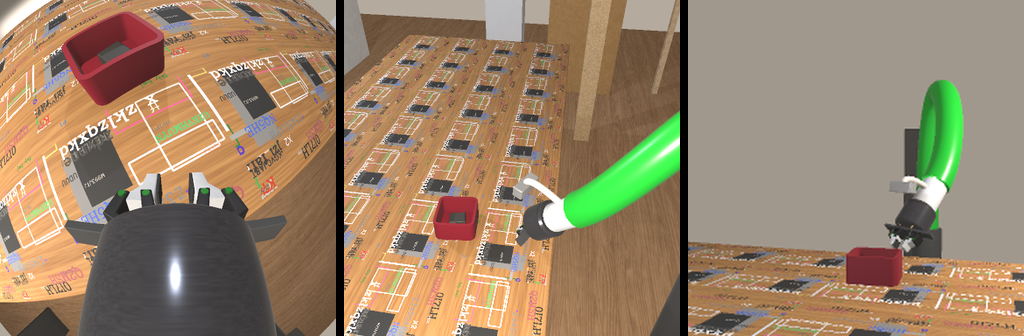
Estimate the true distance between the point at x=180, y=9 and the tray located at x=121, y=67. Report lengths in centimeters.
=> ~21.5 centimetres
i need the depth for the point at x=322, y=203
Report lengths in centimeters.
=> ~101.4 centimetres
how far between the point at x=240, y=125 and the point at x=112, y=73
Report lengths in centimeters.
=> ~13.7 centimetres
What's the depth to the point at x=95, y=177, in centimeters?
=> ~14.5 centimetres
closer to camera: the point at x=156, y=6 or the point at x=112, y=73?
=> the point at x=112, y=73
